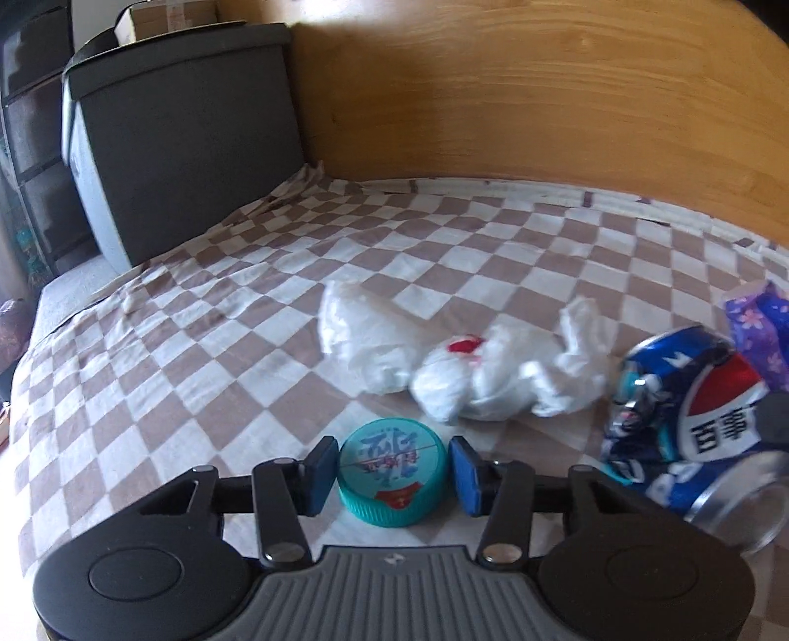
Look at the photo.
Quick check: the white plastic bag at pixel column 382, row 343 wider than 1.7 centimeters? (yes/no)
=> Yes
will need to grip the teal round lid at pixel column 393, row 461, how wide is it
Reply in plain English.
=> The width of the teal round lid at pixel column 393, row 461 is 4.0 centimeters.
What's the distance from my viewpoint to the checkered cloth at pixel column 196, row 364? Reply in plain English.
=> From the lens, the checkered cloth at pixel column 196, row 364 is about 25.0 centimeters away.
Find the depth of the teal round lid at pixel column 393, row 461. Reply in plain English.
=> Seen from the camera, the teal round lid at pixel column 393, row 461 lies at a depth of 13.3 centimeters.
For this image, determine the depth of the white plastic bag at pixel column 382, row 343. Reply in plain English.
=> The depth of the white plastic bag at pixel column 382, row 343 is 16.8 centimeters.
